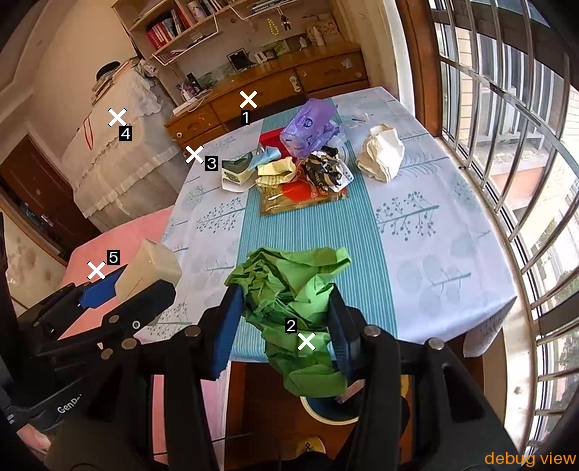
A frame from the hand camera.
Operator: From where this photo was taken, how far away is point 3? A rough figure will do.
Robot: 135 cm
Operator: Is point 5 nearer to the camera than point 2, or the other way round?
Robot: point 2
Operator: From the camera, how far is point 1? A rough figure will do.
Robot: 104 cm
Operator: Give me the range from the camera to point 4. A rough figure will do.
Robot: 112 cm
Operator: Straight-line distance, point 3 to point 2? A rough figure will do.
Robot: 150 cm
